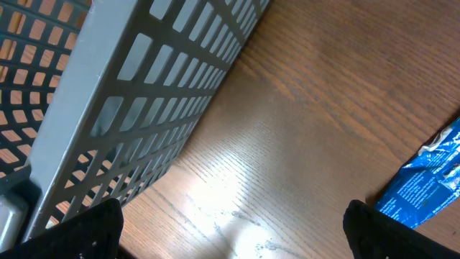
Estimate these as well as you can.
Along the gripper's pointing direction, would the blue packet lie beyond a 7 cm advance?
Yes.
Looking at the image, how far left or right of the fingertips is the blue packet? No need to be exact.
Right: 23 cm.
